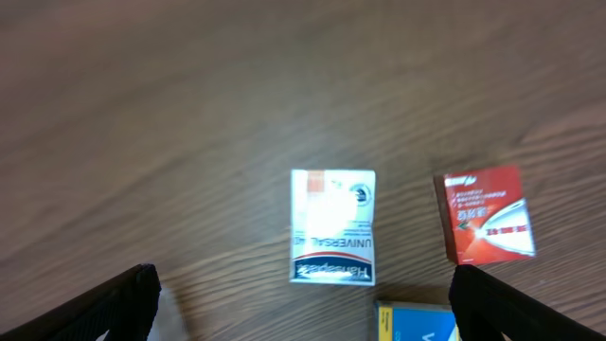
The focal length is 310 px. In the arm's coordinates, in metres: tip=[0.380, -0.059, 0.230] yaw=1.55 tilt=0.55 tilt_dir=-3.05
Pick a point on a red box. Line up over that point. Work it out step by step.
Red box: at (480, 199)
Going straight down, the gripper lands at: (314, 230)
Offset right in the picture ≈ 0.157 m
Offset up in the picture ≈ 0.030 m
Picture right, in the arm's axes = (cos(yaw), sin(yaw)) = (cos(1.55), sin(1.55)) = (0.021, 1.000)
Picture up, in the arm's axes = (-sin(yaw), cos(yaw)) = (-1.000, 0.021)
Move = offset right · picture right + offset up · picture up = 0.157 · (0.021, 1.000) + 0.030 · (-1.000, 0.021) = (-0.027, 0.158) m
New position = tip + move = (0.380, -0.059) + (-0.027, 0.158) = (0.353, 0.099) m
Length of the move = √((-0.027)² + 0.158²) = 0.160 m
Lined up to begin with (within 0.02 m)? 0.160 ≥ 0.02, so no
